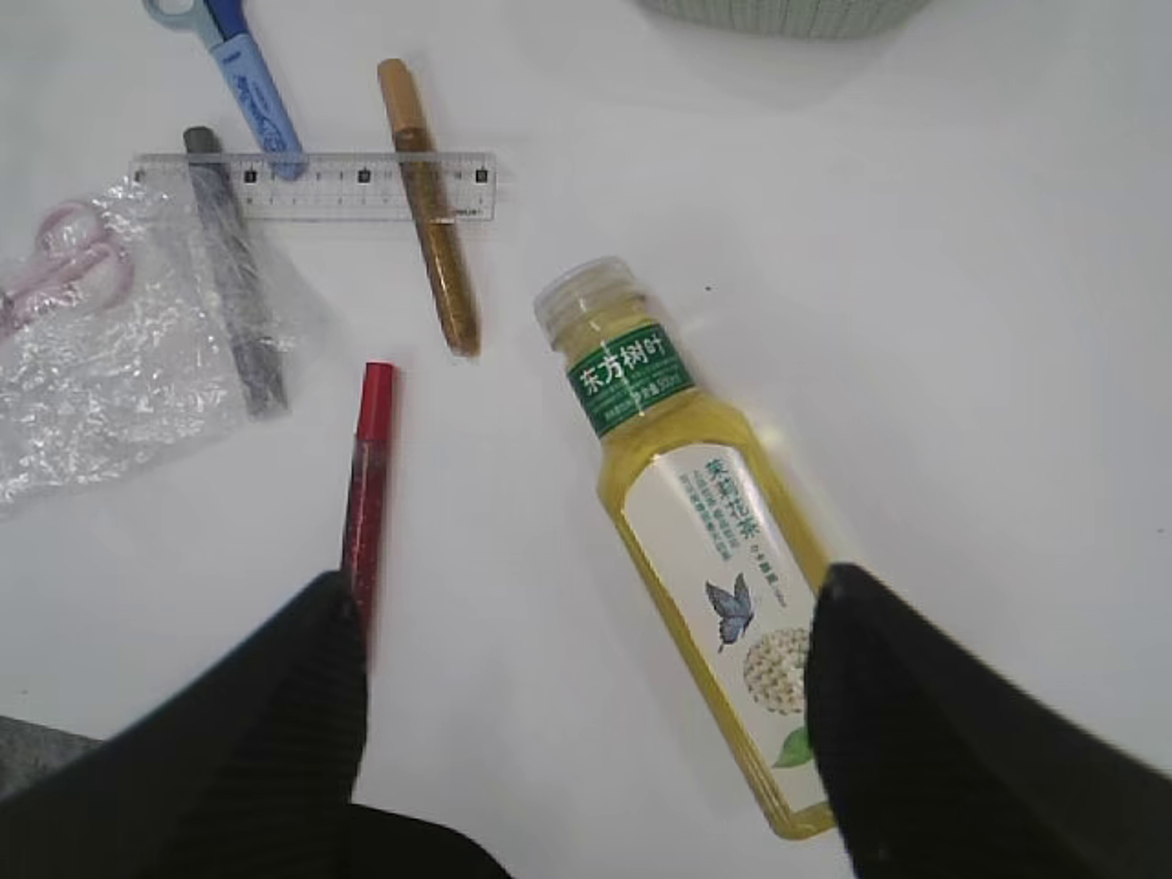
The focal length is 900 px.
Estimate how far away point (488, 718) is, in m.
0.361
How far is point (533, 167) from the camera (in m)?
0.380
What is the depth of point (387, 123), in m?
0.392
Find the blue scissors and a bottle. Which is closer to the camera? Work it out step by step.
Blue scissors: pixel (242, 63), depth ≈ 39.8 cm
Bottle: pixel (729, 559), depth ≈ 29.3 cm
Comparison: 29.3 < 39.8
Closer to the camera: bottle
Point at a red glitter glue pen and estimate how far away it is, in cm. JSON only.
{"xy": [372, 440], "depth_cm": 36.7}
